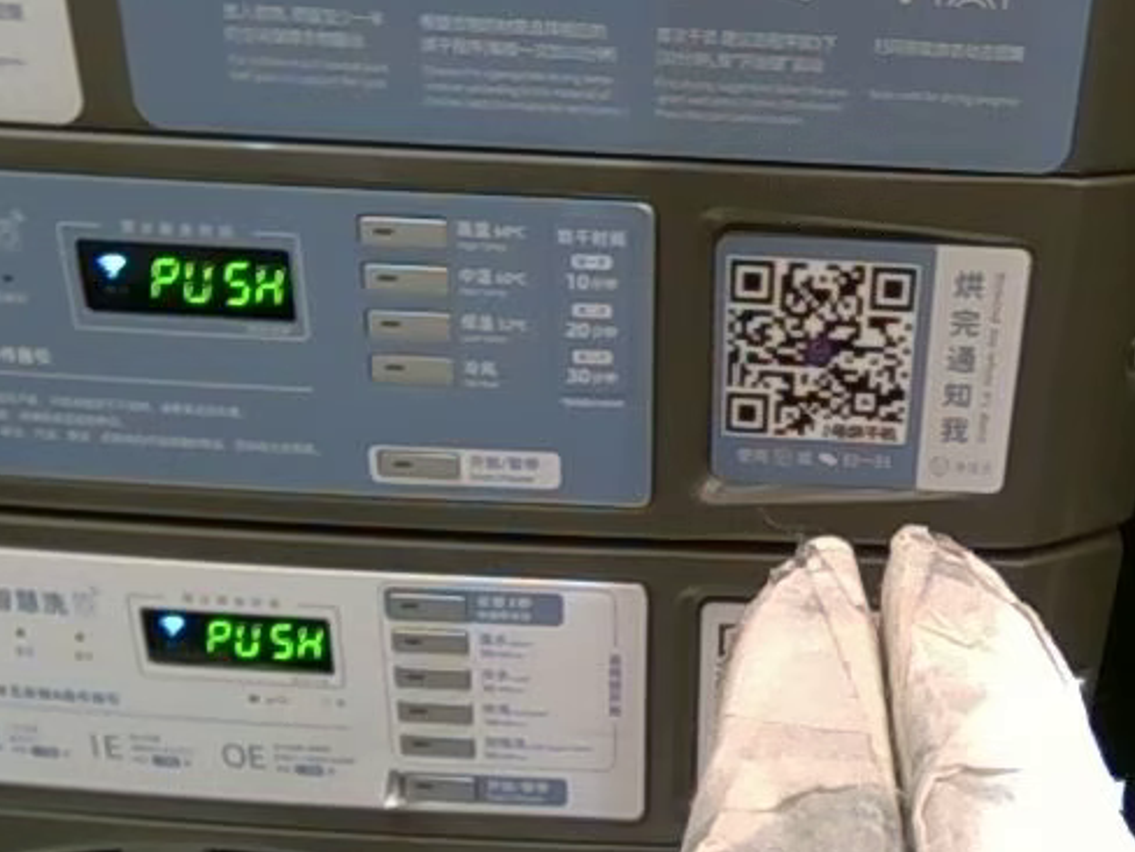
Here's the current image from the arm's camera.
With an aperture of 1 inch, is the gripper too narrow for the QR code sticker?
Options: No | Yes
Yes
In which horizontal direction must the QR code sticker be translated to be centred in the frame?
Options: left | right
left
